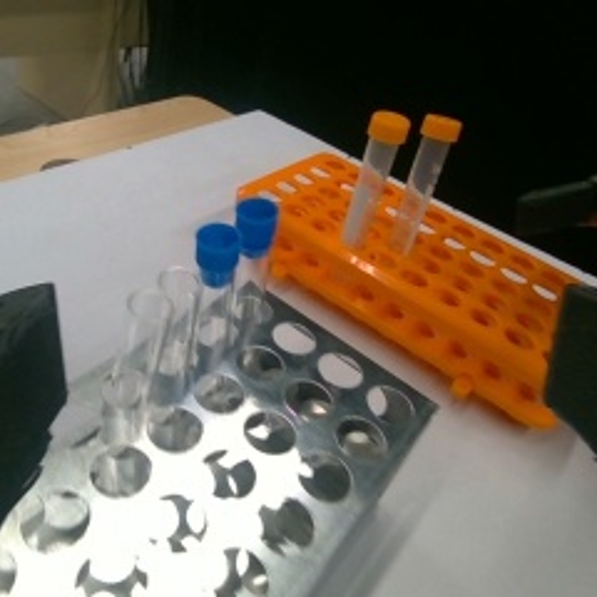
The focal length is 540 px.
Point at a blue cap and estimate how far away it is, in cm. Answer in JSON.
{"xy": [217, 235], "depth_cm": 18.8}
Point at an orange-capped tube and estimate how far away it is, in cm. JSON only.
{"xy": [389, 125], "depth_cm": 29.1}
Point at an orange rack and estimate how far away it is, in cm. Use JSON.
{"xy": [458, 299], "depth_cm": 32.2}
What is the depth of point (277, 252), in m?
0.372
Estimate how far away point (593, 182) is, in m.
0.300
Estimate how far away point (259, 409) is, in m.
0.194
